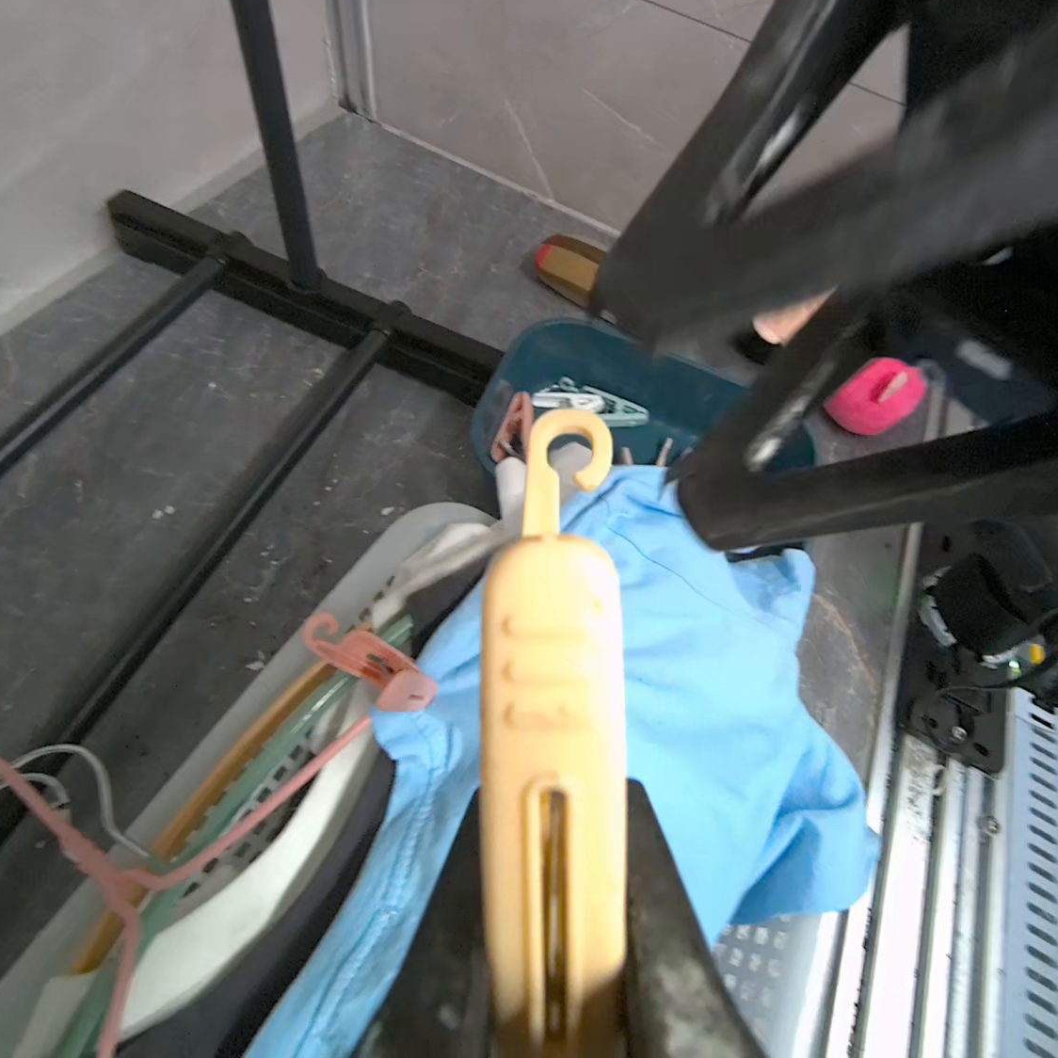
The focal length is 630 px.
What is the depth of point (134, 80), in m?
0.547
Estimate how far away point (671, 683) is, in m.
0.271
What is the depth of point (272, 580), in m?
0.422
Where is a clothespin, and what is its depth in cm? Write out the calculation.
Position in the image: (576, 961)
Opposite edges: (482, 733), (625, 733)
Apparent span = 625 − 482 = 143 px
Real span ≈ 1.3 cm
Distance from the camera = focal length × real span ÷ apparent span = 630 × 1.3 ÷ 143 = 5.7 cm
